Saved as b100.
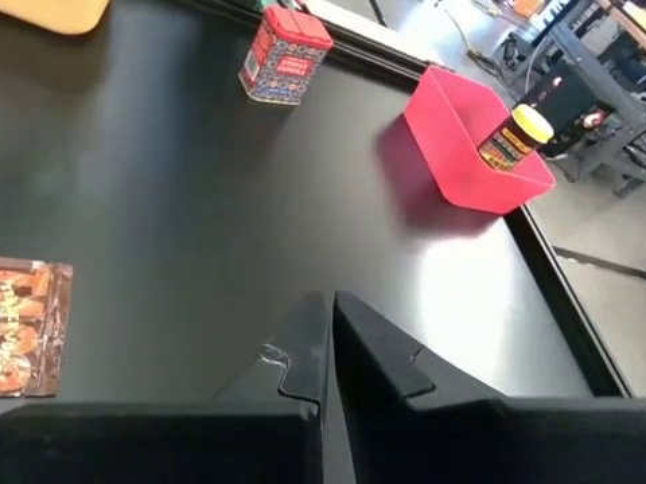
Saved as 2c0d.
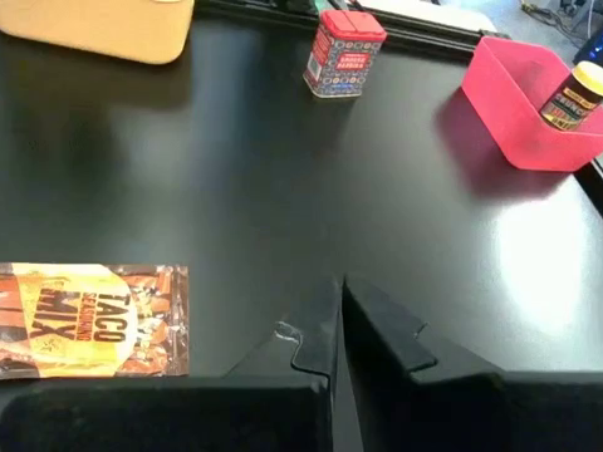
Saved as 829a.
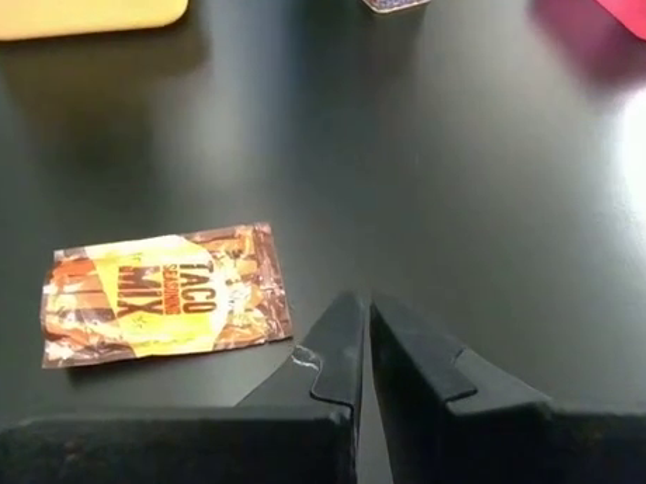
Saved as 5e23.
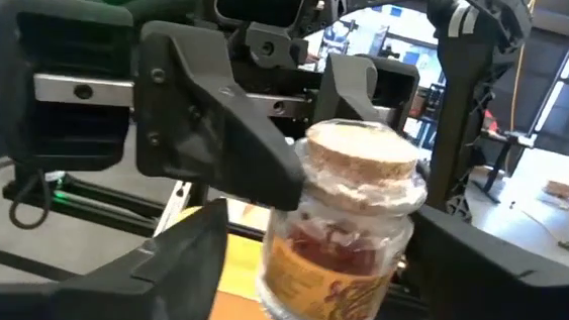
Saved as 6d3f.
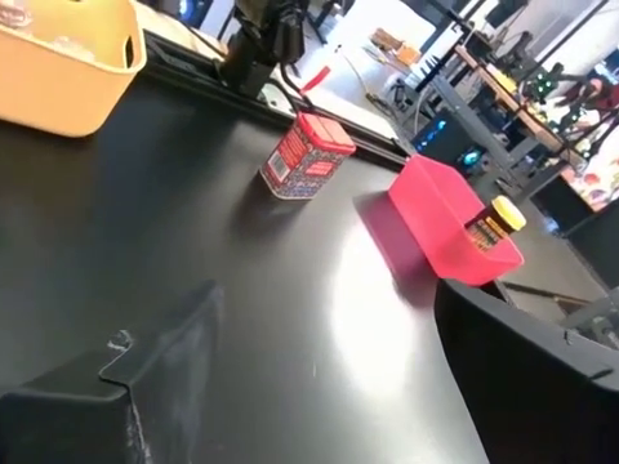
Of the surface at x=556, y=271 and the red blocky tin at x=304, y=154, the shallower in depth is the red blocky tin at x=304, y=154.
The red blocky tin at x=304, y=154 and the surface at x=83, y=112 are 19.7 cm apart.
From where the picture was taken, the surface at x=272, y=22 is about 44.4 cm away.
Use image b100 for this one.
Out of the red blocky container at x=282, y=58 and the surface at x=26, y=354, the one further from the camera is the red blocky container at x=282, y=58.
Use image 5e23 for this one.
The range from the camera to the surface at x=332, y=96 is 14.2 cm.
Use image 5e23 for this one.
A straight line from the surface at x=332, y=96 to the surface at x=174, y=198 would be 35.1 cm long.
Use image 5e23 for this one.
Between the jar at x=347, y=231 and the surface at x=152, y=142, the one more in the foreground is the jar at x=347, y=231.
